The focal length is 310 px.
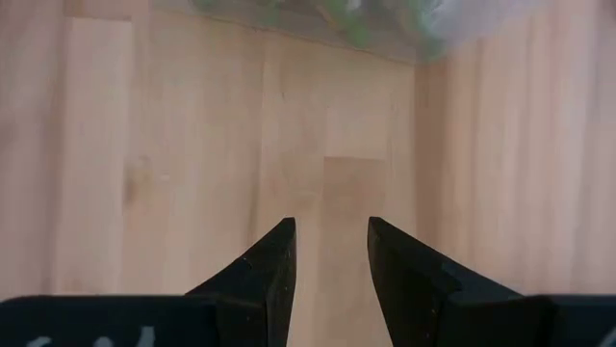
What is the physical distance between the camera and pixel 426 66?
9.20 inches

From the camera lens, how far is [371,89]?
23.0 centimetres

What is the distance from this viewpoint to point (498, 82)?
0.783 feet

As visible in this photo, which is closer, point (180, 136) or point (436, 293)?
point (436, 293)

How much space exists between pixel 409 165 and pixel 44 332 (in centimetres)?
22.7

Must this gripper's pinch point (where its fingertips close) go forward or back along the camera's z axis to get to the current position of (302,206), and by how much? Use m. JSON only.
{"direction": "forward", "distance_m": 0.119}

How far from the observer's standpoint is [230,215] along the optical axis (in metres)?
0.224

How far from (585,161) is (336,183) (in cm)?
20.2

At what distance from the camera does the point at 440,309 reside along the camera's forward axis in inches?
2.39

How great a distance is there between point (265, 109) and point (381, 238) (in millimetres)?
159

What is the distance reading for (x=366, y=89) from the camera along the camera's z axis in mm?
230

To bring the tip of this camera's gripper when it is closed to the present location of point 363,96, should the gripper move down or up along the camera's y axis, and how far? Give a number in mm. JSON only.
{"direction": "up", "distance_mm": 76}

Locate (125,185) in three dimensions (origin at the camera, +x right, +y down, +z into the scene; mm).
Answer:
(-127, 7, 218)

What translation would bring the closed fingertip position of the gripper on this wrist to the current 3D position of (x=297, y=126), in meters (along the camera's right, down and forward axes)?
(-0.016, -0.054, 0.117)

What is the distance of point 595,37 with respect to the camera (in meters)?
0.245

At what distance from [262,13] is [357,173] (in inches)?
5.28

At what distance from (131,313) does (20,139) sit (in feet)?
0.829

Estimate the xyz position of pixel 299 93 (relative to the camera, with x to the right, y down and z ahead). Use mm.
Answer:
(-4, -60, 226)

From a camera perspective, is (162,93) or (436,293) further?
(162,93)

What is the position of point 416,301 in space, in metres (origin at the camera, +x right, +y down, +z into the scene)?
(0.025, 0.028, 0.070)

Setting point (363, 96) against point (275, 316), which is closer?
point (275, 316)

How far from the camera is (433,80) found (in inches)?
9.23

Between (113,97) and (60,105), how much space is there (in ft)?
0.117

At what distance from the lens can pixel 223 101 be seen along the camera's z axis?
0.222m

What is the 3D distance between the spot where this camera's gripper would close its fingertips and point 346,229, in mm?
125
